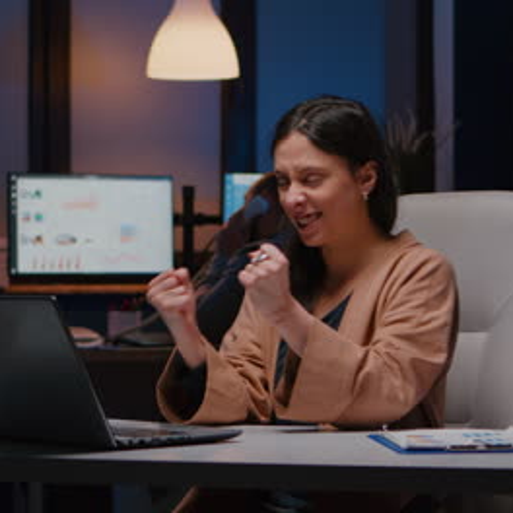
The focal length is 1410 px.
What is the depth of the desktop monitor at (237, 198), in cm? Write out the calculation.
Edge pixels: (227, 172), (226, 221)
True size ≈ 19.2 cm
Size in pixels = √((227 − 226)² + (221 − 172)²) = 49 px
Depth = focal length × true size / size in pixels = 1410 × 19.2 / 49 = 552.5 cm
